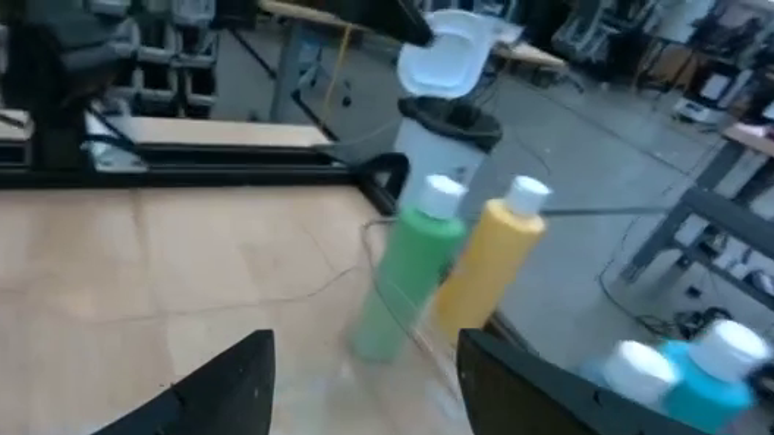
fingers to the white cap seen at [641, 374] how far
19.5 cm

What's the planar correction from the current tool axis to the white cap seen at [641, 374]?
right 14.8 cm / down 7.6 cm

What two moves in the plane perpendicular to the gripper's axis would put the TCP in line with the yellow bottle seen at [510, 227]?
right 14.1 cm / down 4.7 cm

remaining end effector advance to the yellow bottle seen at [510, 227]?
26.6 cm

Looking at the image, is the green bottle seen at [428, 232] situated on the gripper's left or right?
right

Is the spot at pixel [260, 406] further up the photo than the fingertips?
no

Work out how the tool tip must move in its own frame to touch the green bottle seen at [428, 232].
right 6.6 cm / down 3.9 cm / forward 22.5 cm

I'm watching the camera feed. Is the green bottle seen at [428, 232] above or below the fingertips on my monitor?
above

